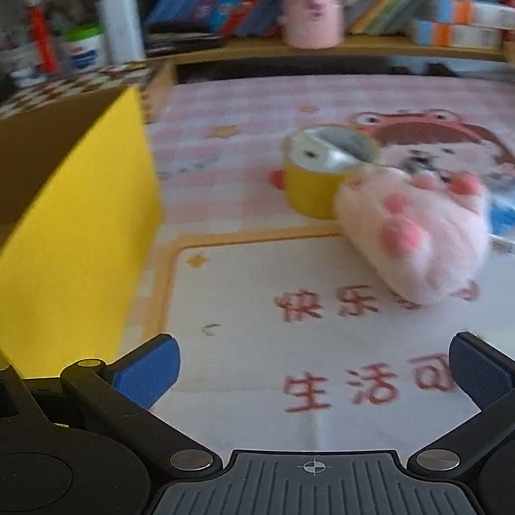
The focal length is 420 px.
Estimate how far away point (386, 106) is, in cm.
50.6
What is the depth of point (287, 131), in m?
0.45
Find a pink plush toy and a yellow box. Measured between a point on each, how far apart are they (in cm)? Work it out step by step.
Pink plush toy: at (422, 231), depth ≈ 22.4 cm
Yellow box: at (25, 259), depth ≈ 14.7 cm
Gap across the image ≈ 18.2 cm
Depth gap = 22.4 − 14.7 = 7.7 cm
Total distance = √(gap across the image² + depth gap²) = √(18.2² + 7.7²) = 19.8 cm
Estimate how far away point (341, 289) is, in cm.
27.6
